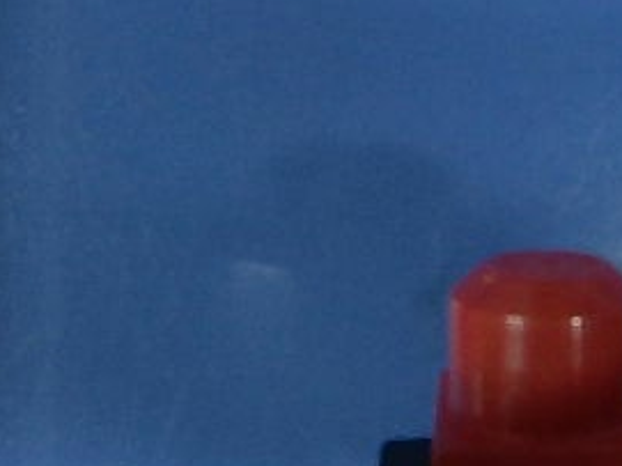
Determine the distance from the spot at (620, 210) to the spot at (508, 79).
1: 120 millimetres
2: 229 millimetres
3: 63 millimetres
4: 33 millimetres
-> 4
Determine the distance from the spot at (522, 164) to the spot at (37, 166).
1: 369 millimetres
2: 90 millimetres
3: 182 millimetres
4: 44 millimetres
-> 2
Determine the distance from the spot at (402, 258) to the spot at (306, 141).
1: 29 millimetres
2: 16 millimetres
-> 1
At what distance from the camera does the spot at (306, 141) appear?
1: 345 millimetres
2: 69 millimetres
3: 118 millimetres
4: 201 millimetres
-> 4
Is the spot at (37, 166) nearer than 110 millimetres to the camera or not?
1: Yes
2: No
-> 2
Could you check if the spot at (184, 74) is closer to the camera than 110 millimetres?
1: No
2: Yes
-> 1
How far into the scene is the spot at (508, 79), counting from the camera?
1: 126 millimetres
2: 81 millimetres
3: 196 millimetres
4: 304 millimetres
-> 3
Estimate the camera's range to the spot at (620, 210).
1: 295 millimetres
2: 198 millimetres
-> 2
